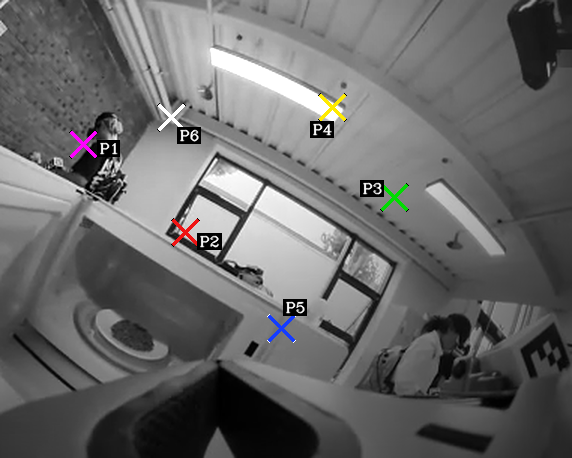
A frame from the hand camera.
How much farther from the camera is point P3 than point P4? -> Around 125 cm deeper.
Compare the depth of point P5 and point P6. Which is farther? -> That would be point P6.
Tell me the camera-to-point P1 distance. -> Its depth is about 167 cm.
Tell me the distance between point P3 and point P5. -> About 302 cm.
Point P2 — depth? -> Depth: 289 cm.
